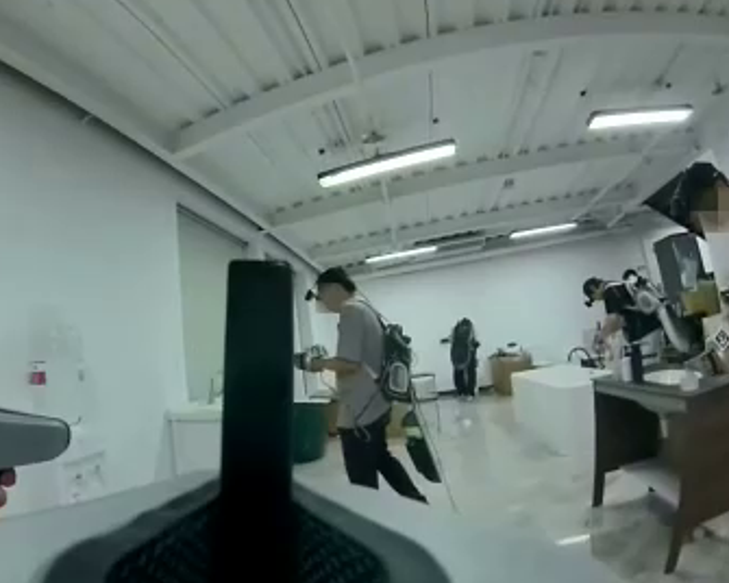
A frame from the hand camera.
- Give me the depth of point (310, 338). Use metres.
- Somewhere near 5.33 metres.
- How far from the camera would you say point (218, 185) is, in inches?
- Approximately 110 inches.
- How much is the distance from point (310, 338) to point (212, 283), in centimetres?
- The distance is about 257 centimetres.
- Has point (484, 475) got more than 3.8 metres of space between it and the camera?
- No
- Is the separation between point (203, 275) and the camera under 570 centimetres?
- Yes
